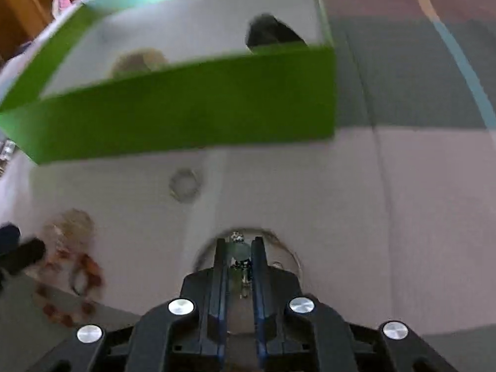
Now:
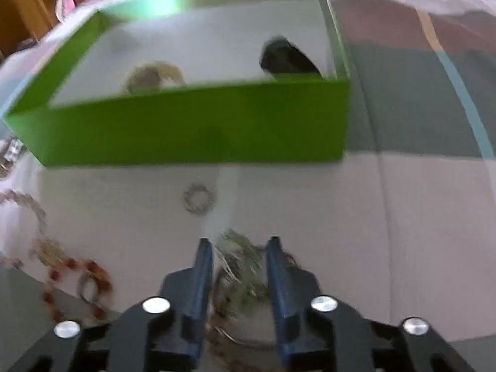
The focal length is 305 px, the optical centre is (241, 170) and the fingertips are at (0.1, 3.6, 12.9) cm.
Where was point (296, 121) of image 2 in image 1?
[280, 96]
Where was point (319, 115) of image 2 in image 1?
[304, 88]
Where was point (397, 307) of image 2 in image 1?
[398, 294]
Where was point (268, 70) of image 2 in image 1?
[255, 48]
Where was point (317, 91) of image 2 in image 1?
[300, 61]
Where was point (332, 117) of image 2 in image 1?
[318, 89]
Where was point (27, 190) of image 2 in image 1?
[20, 188]
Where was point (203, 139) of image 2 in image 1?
[189, 122]
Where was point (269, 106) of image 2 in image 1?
[254, 82]
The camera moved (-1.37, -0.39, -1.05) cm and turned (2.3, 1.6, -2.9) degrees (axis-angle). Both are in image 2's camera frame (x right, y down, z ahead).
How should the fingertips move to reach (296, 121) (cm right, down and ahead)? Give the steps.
In image 1: (280, 96)
Lens distortion: small
Corrected for the turn = (280, 96) rotated by (-2.3, -1.6, 2.9) degrees = (274, 111)
Parallax in x = 274 − 296 = -22 px
Pixels from centre = 274 − 241 = 33 px
Depth = (focal length × move right − pixels from centre × move ahead) ÷ parallax = (305 × (-1.37) − 33 × (-1.05)) ÷ (-22) = (-417.85 − (-34.65)) ÷ (-22) = -383.2 ÷ (-22) = 17.4 cm
Right of the camera = (x − centre x) × depth ÷ focal length = (296 − 241) × 17.4 ÷ 305 = 3.1 cm
Down from the camera = (y − centre y) × depth ÷ focal length = (121 − 170) × 17.4 ÷ 305 = -2.8 cm
From the fingertips = (right, down, depth) − fingertips = (3.1, -2.8, 17.4) − (0.1, 3.6, 12.9) = (3.0, -6.4, 4.5) cm
Between the fingers? no
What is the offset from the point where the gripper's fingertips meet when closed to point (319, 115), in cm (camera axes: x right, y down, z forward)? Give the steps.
In image 1: (304, 88)
Lens distortion: small
Corrected for the turn = (304, 88) rotated by (-2.3, -1.6, 2.9) degrees = (298, 104)
Parallax in x = 298 − 319 = -21 px
Pixels from centre = 298 − 241 = 57 px
Depth = (focal length × move right − pixels from centre × move ahead) ÷ parallax = (305 × (-1.37) − 57 × (-1.05)) ÷ (-21) = (-417.85 − (-59.85)) ÷ (-21) = -358 ÷ (-21) = 17.0 cm
Right of the camera ≈ 4.5 cm
Down from the camera ≈ -3.2 cm
From the fingertips = (right, down, depth) − fingertips = (4.5, -3.2, 17.0) − (0.1, 3.6, 12.9) = (4.4, -6.8, 4.1) cm
Between the fingers? no
